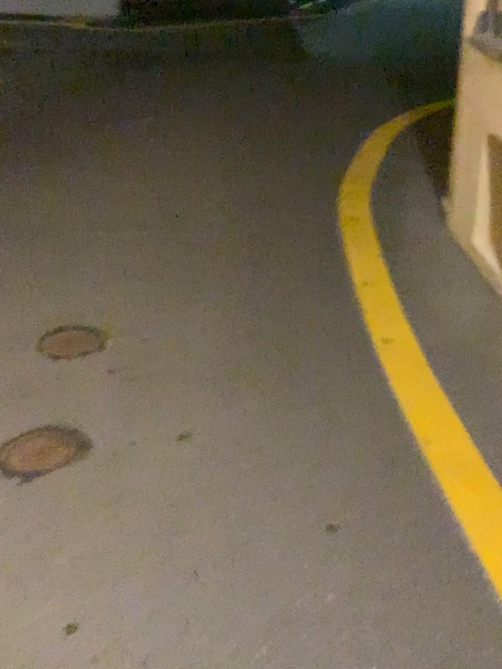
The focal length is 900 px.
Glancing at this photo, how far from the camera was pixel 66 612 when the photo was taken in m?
2.02

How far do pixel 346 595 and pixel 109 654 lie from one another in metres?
0.52

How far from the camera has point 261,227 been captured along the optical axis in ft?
13.6

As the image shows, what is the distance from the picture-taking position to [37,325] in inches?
129

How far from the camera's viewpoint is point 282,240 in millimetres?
4011

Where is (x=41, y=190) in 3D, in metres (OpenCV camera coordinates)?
(-1.09, -0.75, 4.64)

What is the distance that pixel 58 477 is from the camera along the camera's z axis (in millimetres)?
2452

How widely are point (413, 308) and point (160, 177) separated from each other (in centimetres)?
195

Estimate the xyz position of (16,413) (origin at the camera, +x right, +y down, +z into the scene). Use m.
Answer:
(-0.70, 0.23, 2.74)

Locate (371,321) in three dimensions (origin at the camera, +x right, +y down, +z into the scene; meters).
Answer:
(0.44, -0.05, 3.30)

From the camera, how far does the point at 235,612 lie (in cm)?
201

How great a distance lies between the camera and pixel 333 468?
8.17ft

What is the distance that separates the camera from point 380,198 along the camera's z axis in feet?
14.8

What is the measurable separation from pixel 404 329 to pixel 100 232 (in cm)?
159

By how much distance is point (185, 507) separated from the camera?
2342 millimetres

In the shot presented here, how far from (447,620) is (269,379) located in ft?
3.65
